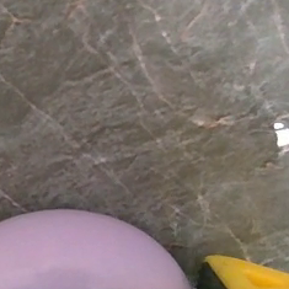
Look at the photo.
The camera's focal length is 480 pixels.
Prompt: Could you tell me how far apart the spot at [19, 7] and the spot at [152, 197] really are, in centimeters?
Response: Approx. 4.2 cm.

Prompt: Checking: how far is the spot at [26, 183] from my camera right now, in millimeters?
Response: Approx. 85 mm.

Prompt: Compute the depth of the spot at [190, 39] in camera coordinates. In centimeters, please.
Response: Approx. 7.8 cm.

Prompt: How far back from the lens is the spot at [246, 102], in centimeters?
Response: Approx. 8.4 cm.

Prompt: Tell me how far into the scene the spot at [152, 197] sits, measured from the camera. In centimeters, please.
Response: Approx. 9.0 cm.

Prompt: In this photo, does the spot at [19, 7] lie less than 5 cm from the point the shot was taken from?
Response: No.

